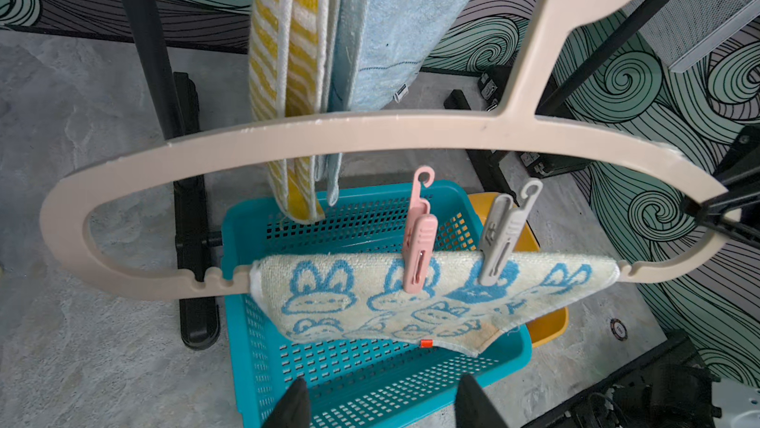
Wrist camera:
- The towel at x=339, y=303 sits on which side of the fingers, left or right?
- Left
- How far does the TCP still need to travel forward to reach the level of the towel at x=339, y=303?
- 9.8 centimetres
